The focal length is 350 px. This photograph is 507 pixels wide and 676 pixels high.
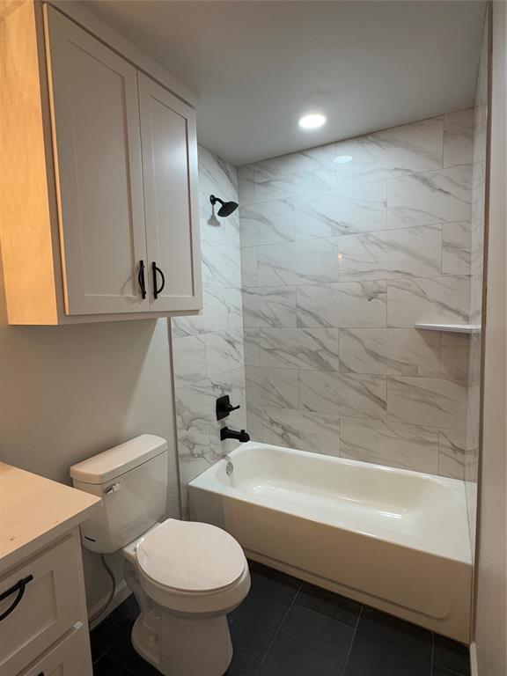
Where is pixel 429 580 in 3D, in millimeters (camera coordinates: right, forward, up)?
(751, 1484, -1037)

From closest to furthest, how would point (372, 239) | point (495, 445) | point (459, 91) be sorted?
point (495, 445), point (459, 91), point (372, 239)

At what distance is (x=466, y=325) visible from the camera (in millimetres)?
1917

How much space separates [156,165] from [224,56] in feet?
1.70

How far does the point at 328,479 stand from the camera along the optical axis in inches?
92.8

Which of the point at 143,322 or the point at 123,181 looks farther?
the point at 143,322

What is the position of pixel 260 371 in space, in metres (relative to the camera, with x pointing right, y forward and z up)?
(0.06, 2.60, -0.25)

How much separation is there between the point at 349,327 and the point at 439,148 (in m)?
1.12

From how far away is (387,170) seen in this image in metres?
2.06

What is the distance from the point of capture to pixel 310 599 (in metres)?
1.70

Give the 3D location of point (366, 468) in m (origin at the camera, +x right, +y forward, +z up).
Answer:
(0.73, 2.24, -0.84)

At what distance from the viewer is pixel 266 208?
8.07ft

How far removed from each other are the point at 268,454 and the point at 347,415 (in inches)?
26.2

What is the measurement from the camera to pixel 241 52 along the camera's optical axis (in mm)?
1380

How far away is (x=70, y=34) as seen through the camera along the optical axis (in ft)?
3.58

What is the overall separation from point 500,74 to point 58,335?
5.39 feet

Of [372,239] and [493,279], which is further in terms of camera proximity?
[372,239]

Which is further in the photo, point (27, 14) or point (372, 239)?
point (372, 239)

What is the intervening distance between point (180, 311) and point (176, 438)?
836 millimetres

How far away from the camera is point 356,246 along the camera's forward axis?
7.17 ft

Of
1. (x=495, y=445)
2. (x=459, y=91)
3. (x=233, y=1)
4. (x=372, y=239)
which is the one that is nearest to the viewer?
(x=495, y=445)

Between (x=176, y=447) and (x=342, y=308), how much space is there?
134 cm

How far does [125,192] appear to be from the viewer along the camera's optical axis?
1288 mm
